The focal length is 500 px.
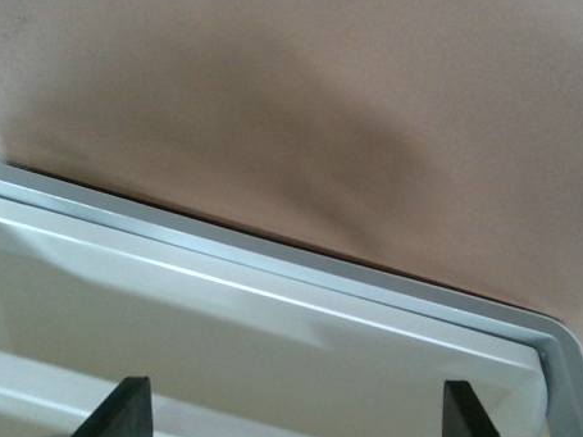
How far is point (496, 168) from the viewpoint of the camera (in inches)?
7.00

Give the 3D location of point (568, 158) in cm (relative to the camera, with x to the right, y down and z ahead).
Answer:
(9.9, -2.1, 16.9)

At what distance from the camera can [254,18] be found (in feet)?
0.546

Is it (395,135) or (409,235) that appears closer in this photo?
(395,135)

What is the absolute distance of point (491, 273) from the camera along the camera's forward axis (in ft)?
0.678

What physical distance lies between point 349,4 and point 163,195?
0.115 meters

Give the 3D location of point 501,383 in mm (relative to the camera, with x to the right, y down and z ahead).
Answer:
(89, 70, 203)

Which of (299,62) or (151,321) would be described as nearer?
(299,62)

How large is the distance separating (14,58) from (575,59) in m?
0.202

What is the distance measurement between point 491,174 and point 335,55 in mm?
72

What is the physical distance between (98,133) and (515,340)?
19.7 cm

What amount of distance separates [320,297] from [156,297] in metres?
0.072

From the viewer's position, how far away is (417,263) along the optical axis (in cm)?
21.2

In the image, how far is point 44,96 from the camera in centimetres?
20.5

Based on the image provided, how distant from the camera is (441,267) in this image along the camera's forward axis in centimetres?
21.0

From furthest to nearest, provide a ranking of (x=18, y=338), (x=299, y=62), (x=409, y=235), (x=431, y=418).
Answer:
(x=18, y=338), (x=431, y=418), (x=409, y=235), (x=299, y=62)

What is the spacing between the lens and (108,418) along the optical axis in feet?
0.420

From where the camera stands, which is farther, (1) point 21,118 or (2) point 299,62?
(1) point 21,118

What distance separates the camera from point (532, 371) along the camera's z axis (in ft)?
0.644

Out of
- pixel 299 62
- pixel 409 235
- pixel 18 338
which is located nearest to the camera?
pixel 299 62

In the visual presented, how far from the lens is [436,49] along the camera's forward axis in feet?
0.520

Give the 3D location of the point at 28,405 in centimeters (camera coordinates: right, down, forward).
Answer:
(-8.2, 5.9, 16.0)

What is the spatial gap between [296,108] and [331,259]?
0.068 metres
